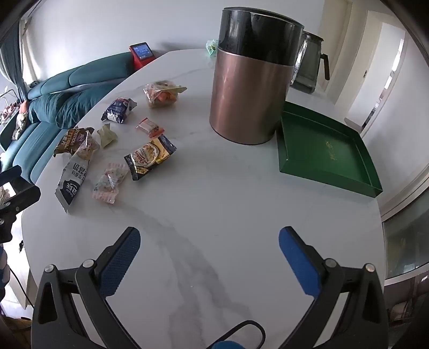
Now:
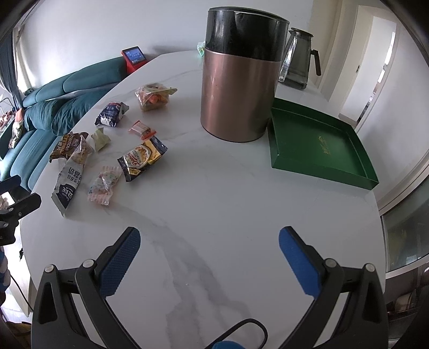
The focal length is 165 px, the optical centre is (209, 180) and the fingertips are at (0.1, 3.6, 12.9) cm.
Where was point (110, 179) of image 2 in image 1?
[116, 177]
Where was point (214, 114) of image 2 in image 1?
[224, 115]
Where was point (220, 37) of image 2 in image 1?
[234, 38]
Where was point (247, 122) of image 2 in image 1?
[257, 125]
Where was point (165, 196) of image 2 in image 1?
[172, 196]
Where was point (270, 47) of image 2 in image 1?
[284, 51]
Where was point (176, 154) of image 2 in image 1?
[184, 154]
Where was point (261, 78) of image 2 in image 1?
[273, 81]
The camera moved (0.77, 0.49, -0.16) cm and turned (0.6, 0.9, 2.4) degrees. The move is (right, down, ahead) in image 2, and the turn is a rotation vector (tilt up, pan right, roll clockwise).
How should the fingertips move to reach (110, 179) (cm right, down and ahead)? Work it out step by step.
In image 1: (116, 177)
Lens distortion: too large to triangulate
Estimated depth: about 23.2 cm
Right of the camera: about -16.0 cm
Down from the camera: about 0.0 cm
From the fingertips = (right, down, depth) - fingertips = (-16.0, 0.0, 23.2) - (0.1, 3.6, 12.9) = (-16.1, -3.6, 10.3) cm
Is that point where the fingertips would close? no
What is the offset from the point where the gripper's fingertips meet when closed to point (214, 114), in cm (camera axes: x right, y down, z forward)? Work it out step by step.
In image 1: (224, 115)
Lens distortion: small
Without the rotation = (224, 115) rotated by (-0.6, -0.9, -2.4) degrees = (219, 117)
Shift in x = 219 - 214 = 5 px, too small to triangulate
Estimated depth: about 27.2 cm
Right of the camera: about 0.8 cm
Down from the camera: about -11.5 cm
From the fingertips = (right, down, depth) - fingertips = (0.8, -11.5, 27.2) - (0.1, 3.6, 12.9) = (0.7, -15.1, 14.3) cm
Is that point where the fingertips would close? no
